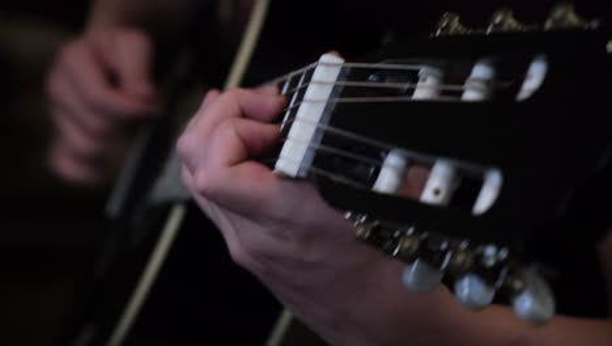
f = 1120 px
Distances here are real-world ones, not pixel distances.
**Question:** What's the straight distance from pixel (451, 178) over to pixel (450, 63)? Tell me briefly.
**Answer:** About 48mm apart.

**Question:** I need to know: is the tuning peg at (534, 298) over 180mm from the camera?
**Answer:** Yep

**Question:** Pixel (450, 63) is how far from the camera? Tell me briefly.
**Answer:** Somewhere near 444mm.

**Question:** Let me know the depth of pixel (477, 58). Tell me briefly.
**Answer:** 432mm, roughly.

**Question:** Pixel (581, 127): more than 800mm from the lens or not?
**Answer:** Nope

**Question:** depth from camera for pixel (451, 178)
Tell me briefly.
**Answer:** 430mm, roughly.

